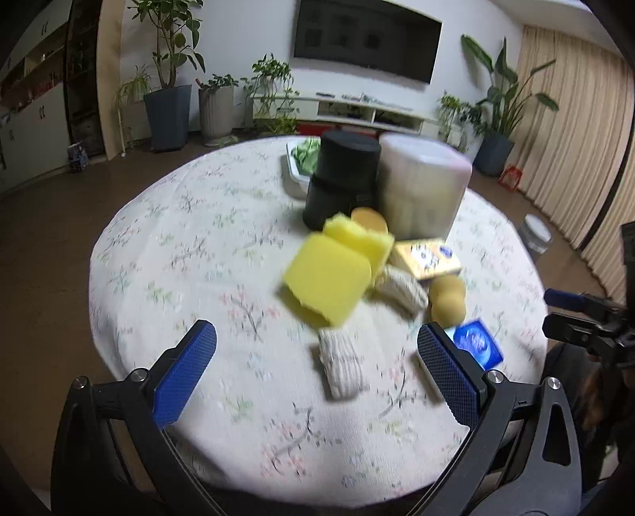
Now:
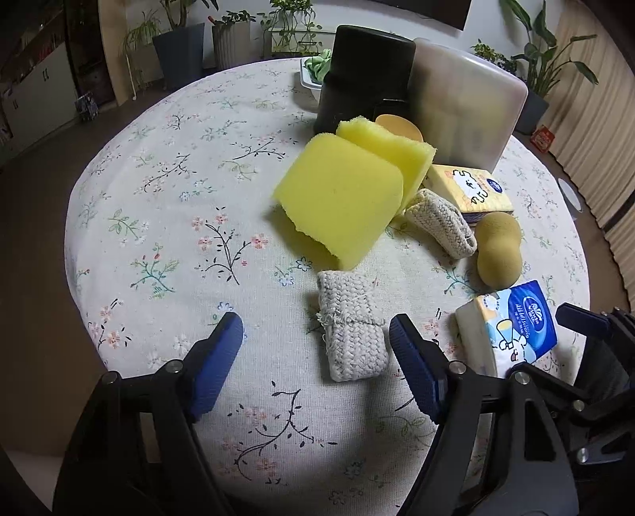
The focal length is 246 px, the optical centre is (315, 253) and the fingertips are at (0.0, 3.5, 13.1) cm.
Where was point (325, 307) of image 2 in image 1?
[324, 352]
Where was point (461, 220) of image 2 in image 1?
[415, 286]
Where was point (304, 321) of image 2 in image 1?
[310, 362]
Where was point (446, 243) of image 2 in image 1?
[405, 303]
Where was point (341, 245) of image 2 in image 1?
[332, 312]
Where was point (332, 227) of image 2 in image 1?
[326, 302]
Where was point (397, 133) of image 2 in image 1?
[366, 227]
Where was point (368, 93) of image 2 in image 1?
[345, 192]
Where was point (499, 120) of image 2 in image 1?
[448, 199]
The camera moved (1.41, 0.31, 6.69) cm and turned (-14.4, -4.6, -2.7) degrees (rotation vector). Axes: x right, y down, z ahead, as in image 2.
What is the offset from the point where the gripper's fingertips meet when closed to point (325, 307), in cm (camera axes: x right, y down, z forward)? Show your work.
Same point in image 1: (324, 352)
Lens distortion: too large to triangulate
Depth by eye ≈ 11.2 cm
Right of the camera = (x - centre x) * depth / focal length = (325 - 315) * 11.2 / 246 = 0.5 cm
Down from the camera = (y - centre y) * depth / focal length = (307 - 253) * 11.2 / 246 = 2.5 cm
From the fingertips = (right, down, depth) - fingertips = (0.5, 2.5, 11.2) - (0.0, 3.5, 13.1) = (0.5, -1.0, -1.9) cm
Between the fingers? maybe
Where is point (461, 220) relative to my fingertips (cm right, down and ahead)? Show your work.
Same point in image 1: (415, 286)
Lens distortion: too large to triangulate
Depth by eye ≈ 14.0 cm
Right of the camera ≈ 9.6 cm
Down from the camera ≈ -2.2 cm
From the fingertips = (right, down, depth) - fingertips = (9.6, -2.2, 14.0) - (0.0, 3.5, 13.1) = (9.6, -5.7, 0.9) cm
Between the fingers? no
